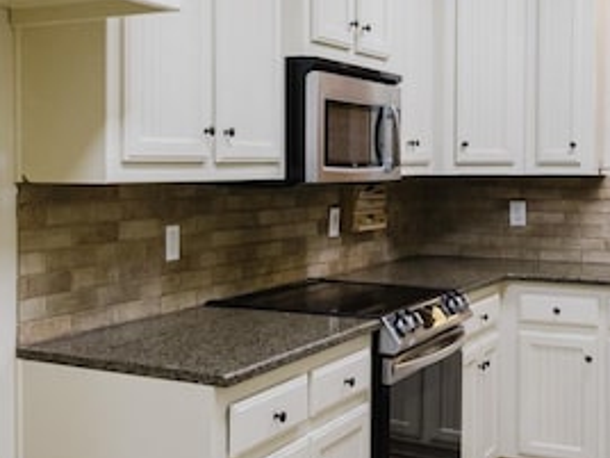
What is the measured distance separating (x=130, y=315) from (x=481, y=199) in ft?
8.27

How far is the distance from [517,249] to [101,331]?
8.79ft

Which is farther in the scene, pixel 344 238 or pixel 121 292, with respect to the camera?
pixel 344 238

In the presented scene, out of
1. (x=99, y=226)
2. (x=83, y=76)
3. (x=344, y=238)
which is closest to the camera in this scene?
(x=83, y=76)

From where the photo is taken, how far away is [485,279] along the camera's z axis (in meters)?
4.01

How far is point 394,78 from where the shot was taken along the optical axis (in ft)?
11.7

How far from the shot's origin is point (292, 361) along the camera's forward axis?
2.48 m

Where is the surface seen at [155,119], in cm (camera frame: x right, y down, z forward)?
(-39, -28, 244)

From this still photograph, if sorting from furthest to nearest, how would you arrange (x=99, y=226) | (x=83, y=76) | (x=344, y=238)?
(x=344, y=238) → (x=99, y=226) → (x=83, y=76)

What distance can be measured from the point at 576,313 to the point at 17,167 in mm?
2615

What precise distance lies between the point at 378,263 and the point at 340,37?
5.19 feet

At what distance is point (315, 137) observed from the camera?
2976 mm

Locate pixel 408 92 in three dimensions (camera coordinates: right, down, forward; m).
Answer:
(0.44, -0.58, 3.99)

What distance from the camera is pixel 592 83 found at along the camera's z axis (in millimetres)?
4317

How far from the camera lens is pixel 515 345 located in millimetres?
4247

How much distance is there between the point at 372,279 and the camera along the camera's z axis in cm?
399

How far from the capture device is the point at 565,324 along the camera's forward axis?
4158 millimetres

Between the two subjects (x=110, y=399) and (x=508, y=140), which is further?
(x=508, y=140)

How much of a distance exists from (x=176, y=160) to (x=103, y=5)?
506 millimetres

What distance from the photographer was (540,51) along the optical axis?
14.4 ft

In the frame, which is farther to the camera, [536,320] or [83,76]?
[536,320]

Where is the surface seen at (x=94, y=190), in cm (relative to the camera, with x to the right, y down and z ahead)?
(-60, -11, 270)

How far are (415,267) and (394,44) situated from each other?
1.13 metres
